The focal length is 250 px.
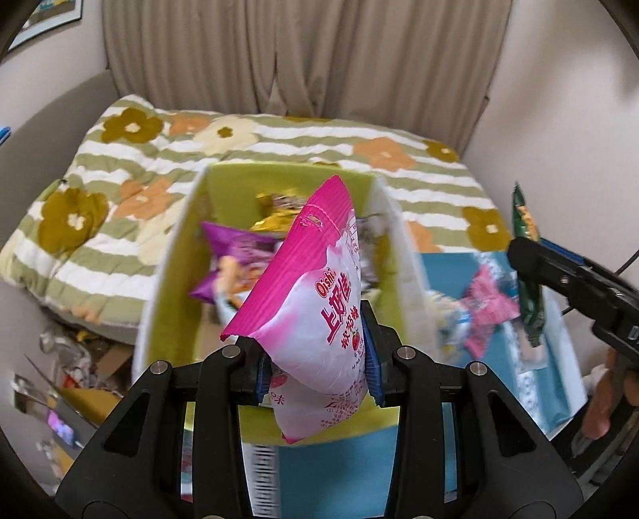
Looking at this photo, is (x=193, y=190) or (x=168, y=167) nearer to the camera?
(x=193, y=190)

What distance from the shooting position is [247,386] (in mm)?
65

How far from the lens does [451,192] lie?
925 millimetres

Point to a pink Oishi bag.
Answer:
(320,304)

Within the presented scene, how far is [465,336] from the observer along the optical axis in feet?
0.87

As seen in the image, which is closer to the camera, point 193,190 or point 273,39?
point 193,190

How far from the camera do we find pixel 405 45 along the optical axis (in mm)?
864

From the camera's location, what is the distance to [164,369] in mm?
62

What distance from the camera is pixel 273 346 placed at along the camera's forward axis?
6.5 centimetres

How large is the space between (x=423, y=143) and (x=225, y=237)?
1.26m

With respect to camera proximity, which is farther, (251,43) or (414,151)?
(414,151)

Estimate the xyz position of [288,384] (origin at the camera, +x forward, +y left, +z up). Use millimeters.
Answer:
(88, 13, -55)

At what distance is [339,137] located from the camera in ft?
3.48

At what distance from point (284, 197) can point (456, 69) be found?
4.464 ft

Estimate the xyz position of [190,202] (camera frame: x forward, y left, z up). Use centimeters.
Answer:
(26.4, 15.7, 5.4)

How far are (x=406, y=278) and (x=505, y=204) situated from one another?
1131 mm

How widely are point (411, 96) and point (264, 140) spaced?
81.4 cm

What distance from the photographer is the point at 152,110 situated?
33.84 inches
